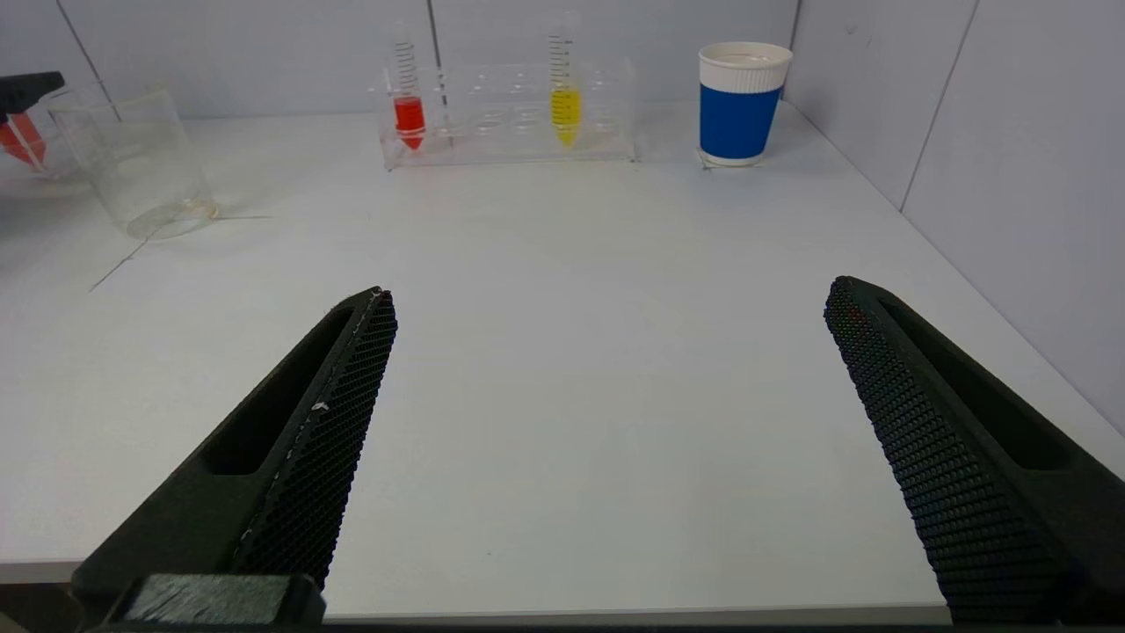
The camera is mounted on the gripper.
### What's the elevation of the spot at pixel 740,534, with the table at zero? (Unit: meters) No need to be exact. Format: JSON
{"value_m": 0.00}

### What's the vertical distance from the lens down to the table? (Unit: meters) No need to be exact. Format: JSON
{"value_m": 0.22}

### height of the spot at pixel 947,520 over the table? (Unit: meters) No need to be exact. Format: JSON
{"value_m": 0.14}

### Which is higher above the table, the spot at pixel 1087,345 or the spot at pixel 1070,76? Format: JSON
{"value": "spot at pixel 1070,76"}

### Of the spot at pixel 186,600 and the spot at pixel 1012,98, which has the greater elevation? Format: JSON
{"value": "spot at pixel 186,600"}

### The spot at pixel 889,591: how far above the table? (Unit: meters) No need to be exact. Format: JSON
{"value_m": 0.00}

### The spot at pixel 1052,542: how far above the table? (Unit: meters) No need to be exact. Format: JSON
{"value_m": 0.15}

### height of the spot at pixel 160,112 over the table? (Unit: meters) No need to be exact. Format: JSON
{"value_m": 0.09}

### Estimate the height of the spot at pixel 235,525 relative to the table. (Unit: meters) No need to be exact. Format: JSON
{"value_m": 0.16}

